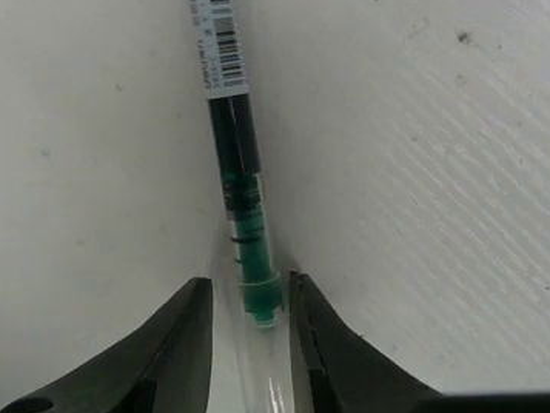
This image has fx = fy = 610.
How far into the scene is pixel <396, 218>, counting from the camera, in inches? 5.6 inches
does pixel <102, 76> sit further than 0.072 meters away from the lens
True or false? True
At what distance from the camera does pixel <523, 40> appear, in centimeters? 12.5 centimeters
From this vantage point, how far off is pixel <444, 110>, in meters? 0.133 meters
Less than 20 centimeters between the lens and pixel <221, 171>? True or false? True
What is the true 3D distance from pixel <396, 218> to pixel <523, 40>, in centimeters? 4.6 centimeters
